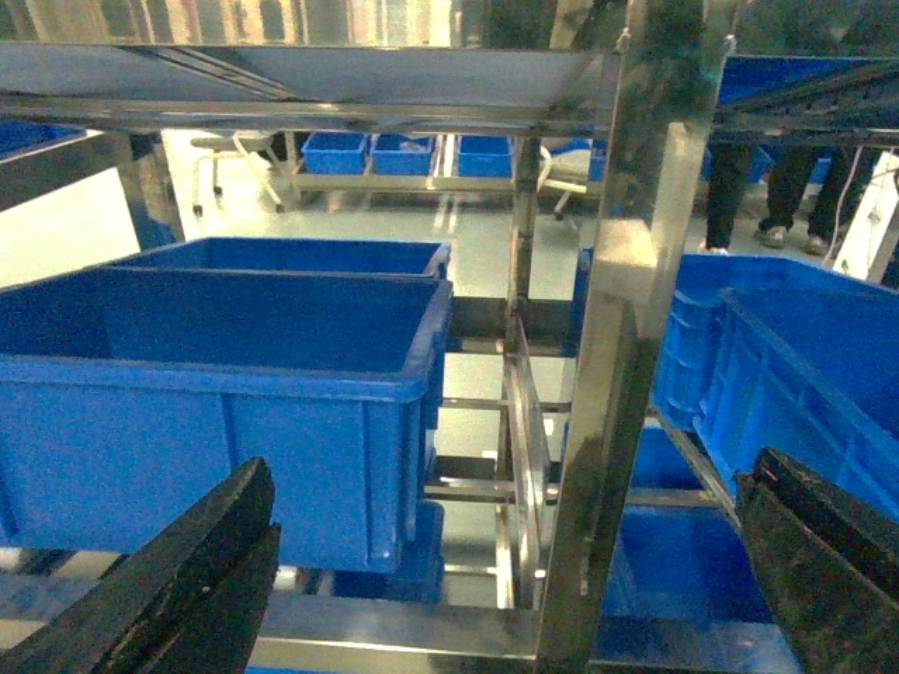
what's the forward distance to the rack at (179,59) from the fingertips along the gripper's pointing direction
About 23.5 cm.
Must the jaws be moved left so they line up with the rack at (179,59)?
yes
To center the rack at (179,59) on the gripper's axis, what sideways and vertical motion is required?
Left by 14.5 cm, then up by 5.2 cm.
